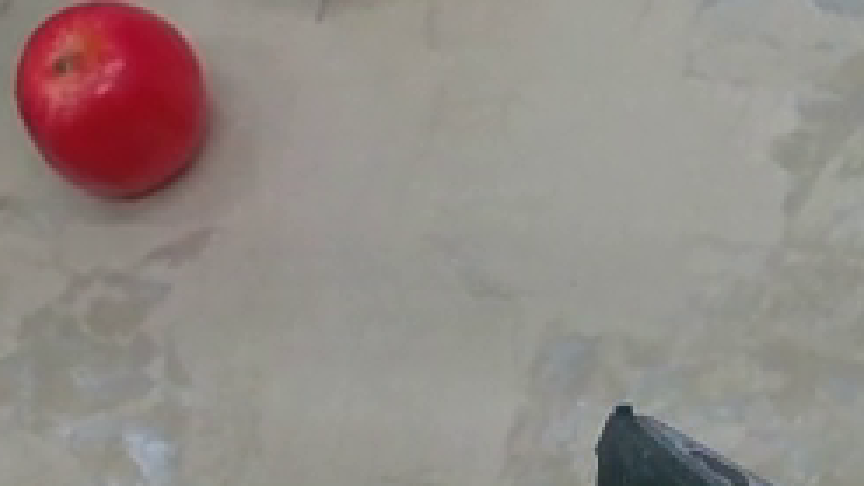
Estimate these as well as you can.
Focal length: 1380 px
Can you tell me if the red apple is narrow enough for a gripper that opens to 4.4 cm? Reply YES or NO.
NO
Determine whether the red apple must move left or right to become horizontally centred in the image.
right
